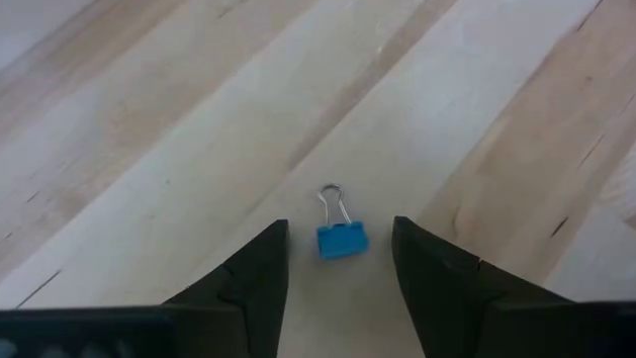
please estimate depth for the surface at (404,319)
~9 centimetres
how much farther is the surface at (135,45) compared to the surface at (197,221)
~2 centimetres
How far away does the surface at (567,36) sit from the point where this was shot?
~12 centimetres
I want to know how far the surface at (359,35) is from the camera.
~12 centimetres
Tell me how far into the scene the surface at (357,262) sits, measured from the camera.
~10 centimetres
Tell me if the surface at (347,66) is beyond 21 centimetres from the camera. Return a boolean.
false
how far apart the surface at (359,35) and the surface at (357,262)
~8 centimetres
